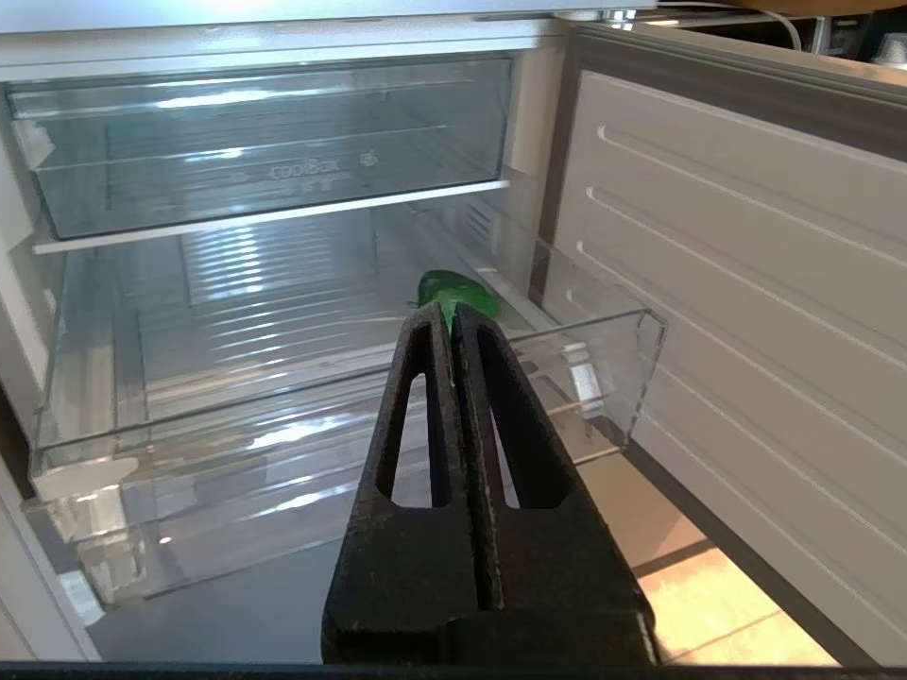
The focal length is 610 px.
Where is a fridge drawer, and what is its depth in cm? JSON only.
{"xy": [174, 147], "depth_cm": 51.4}
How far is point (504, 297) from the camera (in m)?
0.660
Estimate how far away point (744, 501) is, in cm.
45.6
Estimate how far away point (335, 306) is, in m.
0.723
